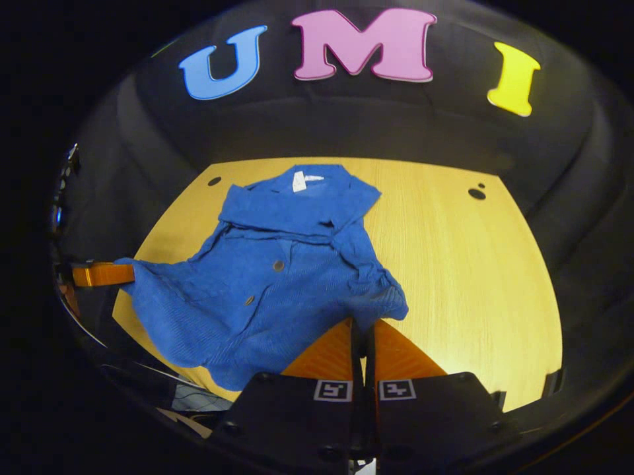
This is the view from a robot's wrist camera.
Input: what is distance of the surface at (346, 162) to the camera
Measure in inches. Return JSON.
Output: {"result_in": 24.9}
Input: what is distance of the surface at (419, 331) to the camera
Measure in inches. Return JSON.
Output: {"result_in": 10.6}
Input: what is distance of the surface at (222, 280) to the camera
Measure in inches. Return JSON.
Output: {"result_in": 15.1}
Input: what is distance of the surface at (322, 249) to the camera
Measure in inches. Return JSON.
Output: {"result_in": 15.4}
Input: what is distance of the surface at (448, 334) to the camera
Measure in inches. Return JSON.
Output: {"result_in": 9.9}
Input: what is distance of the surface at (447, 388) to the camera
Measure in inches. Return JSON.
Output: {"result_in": 1.9}
